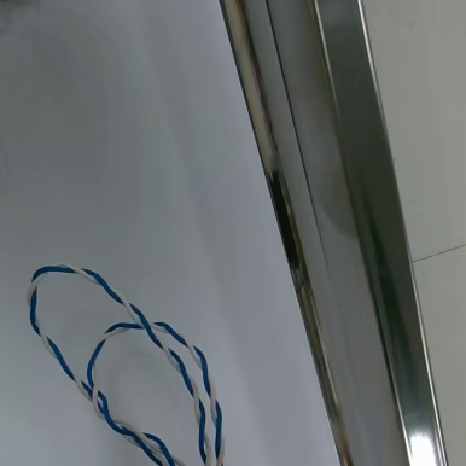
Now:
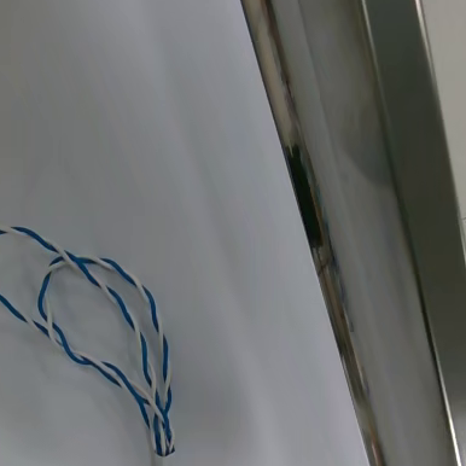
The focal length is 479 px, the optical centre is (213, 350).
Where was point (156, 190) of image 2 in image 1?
[163, 226]
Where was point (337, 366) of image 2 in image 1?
[313, 379]
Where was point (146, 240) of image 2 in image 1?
[153, 268]
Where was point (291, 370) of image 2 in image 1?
[274, 381]
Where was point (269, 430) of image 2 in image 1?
[254, 433]
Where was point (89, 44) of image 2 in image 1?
[112, 104]
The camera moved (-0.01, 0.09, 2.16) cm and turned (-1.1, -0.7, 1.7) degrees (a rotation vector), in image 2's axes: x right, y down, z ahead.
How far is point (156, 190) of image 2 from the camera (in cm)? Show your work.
Match in image 1: (163, 226)
Lens distortion: small
Without the rotation = (163, 226) rotated by (1.1, 0.7, -1.7) degrees = (165, 218)
Shift in y = 218 − 190 = 28 px
Pixels from centre = 218 − 350 = -132 px
Depth = (focal length × move down − pixels from centre × move ahead) / shift = (479 × 0.09 − (-132) × 2.16) / 28 = (43.11 − (-285.12)) / 28 = 328.23 / 28 = 11.7 cm
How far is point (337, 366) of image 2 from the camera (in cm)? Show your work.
Match in image 1: (313, 379)
Lens distortion: small
Without the rotation = (313, 379) rotated by (1.1, 0.7, -1.7) degrees = (320, 367)
Shift in x = 320 − 337 = -17 px
Pixels from centre = 320 − 213 = 107 px
Depth = (focal length × move right − pixels from centre × move ahead) / shift = (479 × (-0.01) − 107 × 2.16) / (-17) = (-4.79 − 231.12) / (-17) = -235.91 / (-17) = 13.9 cm
